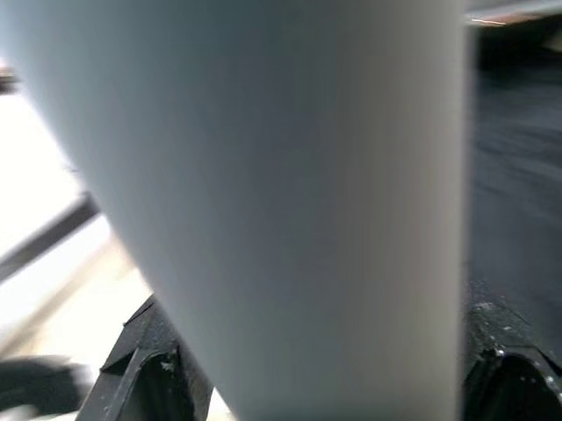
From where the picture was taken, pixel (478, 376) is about 6.4 centimeters away.
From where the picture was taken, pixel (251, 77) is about 4.2 centimeters away.
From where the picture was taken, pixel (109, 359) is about 6.7 centimeters away.
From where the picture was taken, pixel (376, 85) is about 4.4 centimeters away.
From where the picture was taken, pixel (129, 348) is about 6.7 centimeters away.
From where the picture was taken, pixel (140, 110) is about 4.7 centimeters away.
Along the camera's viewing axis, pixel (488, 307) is 6.9 centimeters out.
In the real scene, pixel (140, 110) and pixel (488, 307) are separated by 7.0 centimeters, point to point.
